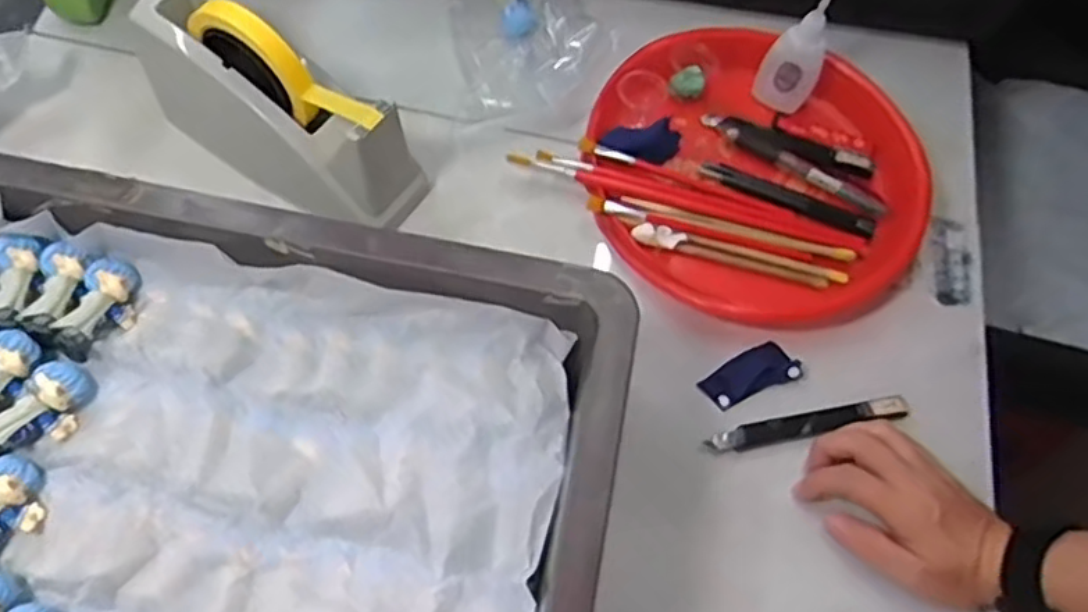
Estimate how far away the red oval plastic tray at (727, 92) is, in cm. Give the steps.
Opposite edges: (588, 140), (922, 142)
Real size parallel to the image plane ~ 25.3 cm
Size in pixels = sqrt((922 - 588)**2 + (142 - 140)**2) = 334 px
Focal length ~ 800 px
Depth = focal length * real size / size in pixels = 800 * 25.3 / 334 = 60.6 cm
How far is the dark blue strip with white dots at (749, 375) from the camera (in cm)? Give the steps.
Opposite edges: (706, 396), (797, 359)
Real size parallel to the image plane ~ 6.7 cm
Size in pixels = sqrt((797 - 706)**2 + (396 - 359)**2) = 98 px
Depth = focal length * real size / size in pixels = 800 * 6.7 / 98 = 54.7 cm
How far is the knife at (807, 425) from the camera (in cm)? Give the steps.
Opposite edges: (704, 446), (908, 404)
Real size parallel to the image plane ~ 13.8 cm
Size in pixels = sqrt((908 - 704)**2 + (446 - 404)**2) = 208 px
Depth = focal length * real size / size in pixels = 800 * 13.8 / 208 = 53.1 cm
